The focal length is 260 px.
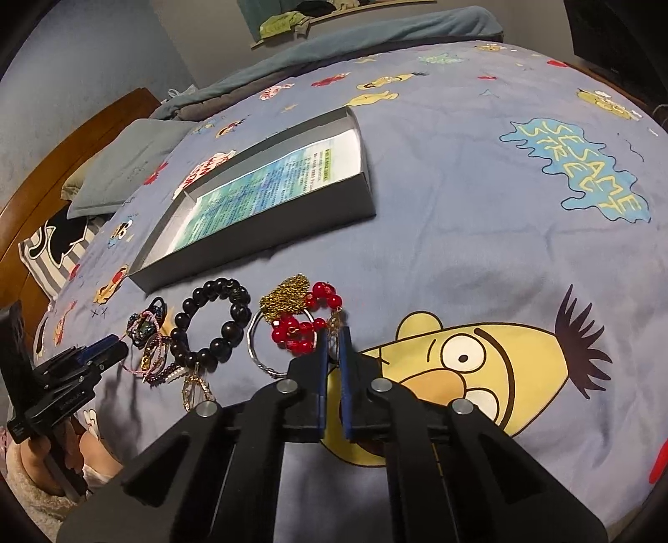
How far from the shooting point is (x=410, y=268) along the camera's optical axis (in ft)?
0.456

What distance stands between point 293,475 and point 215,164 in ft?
1.760

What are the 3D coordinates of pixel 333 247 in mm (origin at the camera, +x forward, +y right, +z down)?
(175, 2, -18)

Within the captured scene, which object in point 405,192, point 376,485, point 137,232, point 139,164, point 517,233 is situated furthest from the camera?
point 139,164

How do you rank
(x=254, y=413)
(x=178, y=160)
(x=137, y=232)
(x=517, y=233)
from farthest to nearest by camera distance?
(x=178, y=160) → (x=137, y=232) → (x=517, y=233) → (x=254, y=413)

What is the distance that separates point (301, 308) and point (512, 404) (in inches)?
5.04

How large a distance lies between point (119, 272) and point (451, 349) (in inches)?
20.46

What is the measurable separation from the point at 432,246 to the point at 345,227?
66mm

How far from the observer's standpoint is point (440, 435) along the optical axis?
62 millimetres

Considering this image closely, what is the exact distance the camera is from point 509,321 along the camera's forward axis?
106 mm

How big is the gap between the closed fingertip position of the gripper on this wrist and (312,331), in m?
0.017

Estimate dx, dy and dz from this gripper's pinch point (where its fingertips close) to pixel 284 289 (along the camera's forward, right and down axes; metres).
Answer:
(0.038, -0.031, -0.026)

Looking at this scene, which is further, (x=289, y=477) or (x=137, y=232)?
(x=137, y=232)

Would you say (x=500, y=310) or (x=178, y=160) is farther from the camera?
(x=178, y=160)

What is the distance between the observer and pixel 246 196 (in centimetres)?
29.5

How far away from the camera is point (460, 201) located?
0.520 feet

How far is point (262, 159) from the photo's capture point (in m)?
0.328

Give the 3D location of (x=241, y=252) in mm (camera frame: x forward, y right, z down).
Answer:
(207, -75, -18)

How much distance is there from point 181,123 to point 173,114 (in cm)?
16.5

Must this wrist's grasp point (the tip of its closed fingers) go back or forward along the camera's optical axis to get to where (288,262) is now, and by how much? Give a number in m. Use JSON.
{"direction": "forward", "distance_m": 0.057}

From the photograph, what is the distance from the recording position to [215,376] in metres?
0.160

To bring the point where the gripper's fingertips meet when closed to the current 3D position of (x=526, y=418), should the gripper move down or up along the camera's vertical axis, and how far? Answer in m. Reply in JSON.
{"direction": "down", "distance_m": 0.029}

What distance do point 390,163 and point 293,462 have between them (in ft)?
0.794

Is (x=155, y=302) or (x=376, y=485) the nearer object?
(x=376, y=485)

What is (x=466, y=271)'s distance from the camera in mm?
123

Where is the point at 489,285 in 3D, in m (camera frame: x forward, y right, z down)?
(0.115, 0.082, 0.006)

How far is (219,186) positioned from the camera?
357mm
